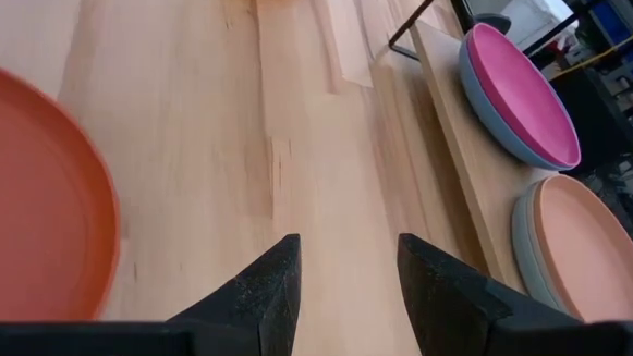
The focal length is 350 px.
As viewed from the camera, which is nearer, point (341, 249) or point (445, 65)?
point (341, 249)

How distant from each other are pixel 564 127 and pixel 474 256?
21.3 centimetres

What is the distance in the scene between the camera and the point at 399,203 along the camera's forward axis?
32.7 centimetres

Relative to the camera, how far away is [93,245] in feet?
0.60

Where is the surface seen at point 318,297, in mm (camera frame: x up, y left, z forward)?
(-83, -2, 242)

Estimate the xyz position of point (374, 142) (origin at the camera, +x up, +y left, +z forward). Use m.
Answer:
(0.035, -0.057, 0.347)

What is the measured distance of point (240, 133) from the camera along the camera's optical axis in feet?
0.89

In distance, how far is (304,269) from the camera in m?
0.25

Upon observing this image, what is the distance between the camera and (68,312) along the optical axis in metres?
0.17

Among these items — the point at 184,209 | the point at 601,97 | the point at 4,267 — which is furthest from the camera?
the point at 601,97

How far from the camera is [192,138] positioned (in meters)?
0.25

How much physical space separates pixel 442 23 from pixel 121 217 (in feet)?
1.82

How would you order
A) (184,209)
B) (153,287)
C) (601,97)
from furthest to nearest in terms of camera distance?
(601,97) > (184,209) > (153,287)

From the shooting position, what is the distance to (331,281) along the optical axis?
0.830 ft

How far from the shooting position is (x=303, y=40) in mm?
364

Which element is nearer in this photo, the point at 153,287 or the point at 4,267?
the point at 4,267

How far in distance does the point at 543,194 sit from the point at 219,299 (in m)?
0.33

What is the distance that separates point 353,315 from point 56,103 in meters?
0.23

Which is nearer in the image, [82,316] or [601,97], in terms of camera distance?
[82,316]

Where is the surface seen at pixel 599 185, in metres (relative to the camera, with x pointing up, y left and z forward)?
(-0.052, -1.911, 2.333)

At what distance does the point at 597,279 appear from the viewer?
339 millimetres

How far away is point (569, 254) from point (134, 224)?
37.2 centimetres

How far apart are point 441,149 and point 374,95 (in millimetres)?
101
